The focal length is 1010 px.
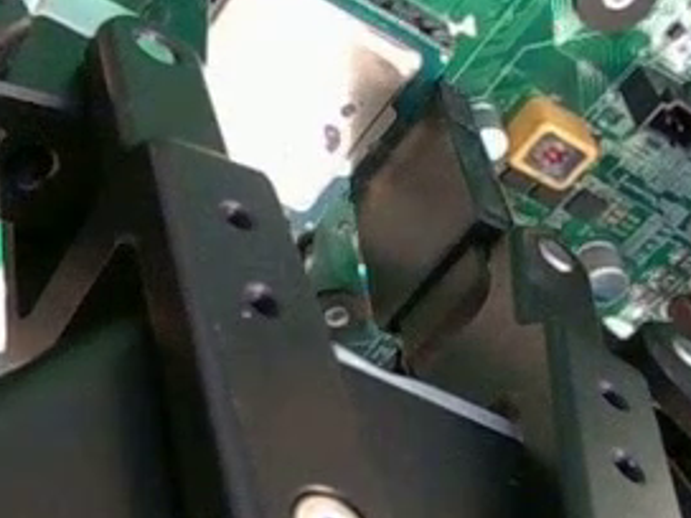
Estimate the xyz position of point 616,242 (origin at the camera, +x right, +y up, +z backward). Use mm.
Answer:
(46, 3, -180)

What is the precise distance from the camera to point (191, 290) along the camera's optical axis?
3.14 inches

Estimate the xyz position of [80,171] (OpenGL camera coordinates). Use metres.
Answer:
(-0.030, 0.010, -0.112)

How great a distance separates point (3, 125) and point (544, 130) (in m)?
0.083

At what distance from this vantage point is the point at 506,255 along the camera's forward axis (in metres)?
0.127

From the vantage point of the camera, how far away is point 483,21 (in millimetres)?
152

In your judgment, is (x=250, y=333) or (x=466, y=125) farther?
(x=466, y=125)

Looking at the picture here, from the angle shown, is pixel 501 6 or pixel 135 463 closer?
pixel 135 463

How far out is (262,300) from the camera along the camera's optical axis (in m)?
0.085

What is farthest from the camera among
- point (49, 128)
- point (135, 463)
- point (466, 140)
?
point (466, 140)

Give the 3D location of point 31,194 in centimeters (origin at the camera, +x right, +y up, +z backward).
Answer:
(-3.6, 0.7, -11.2)

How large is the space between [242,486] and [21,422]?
0.055 ft

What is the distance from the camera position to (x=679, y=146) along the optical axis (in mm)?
155

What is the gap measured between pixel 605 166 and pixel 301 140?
0.051 metres

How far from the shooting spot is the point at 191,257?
0.083 m

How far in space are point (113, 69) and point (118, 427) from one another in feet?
0.152

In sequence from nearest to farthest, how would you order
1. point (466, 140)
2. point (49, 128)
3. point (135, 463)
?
point (135, 463), point (49, 128), point (466, 140)

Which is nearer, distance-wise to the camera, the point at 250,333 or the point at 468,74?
the point at 250,333

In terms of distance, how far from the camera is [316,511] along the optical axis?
0.224 ft

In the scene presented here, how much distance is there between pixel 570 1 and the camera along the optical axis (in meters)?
0.151

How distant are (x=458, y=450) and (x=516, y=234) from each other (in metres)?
0.042

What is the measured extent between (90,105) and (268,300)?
0.125 ft

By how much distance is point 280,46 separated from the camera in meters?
0.146
